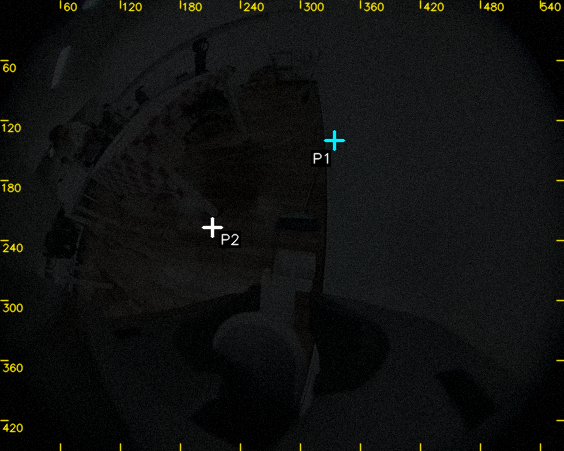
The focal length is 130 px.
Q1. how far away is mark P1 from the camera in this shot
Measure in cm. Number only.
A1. 72.0

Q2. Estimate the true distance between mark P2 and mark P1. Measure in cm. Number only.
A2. 105.0

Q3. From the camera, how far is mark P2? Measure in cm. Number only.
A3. 95.8

